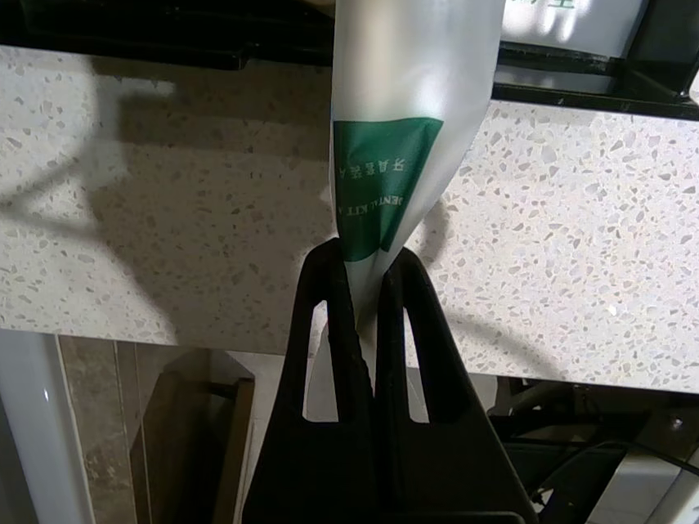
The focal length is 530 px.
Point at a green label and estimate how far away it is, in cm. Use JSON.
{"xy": [383, 148], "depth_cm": 12.0}
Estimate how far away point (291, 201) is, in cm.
21.7
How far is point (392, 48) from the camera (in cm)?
11.3
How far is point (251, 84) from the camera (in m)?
0.192
